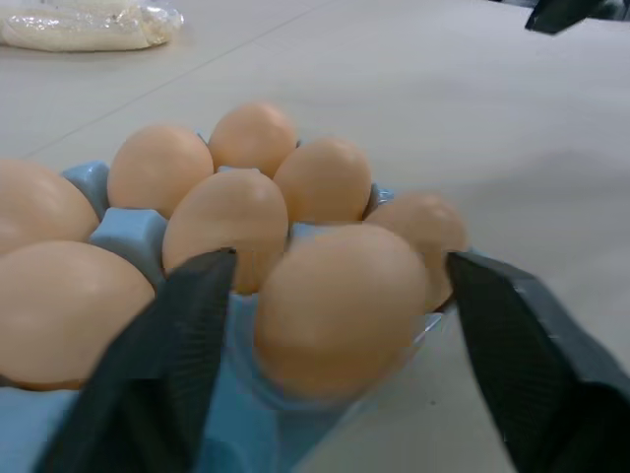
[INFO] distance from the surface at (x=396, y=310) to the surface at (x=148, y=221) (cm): 10.2
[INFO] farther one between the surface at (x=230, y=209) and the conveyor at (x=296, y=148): not in this picture
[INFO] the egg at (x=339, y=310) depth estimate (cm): 8.6
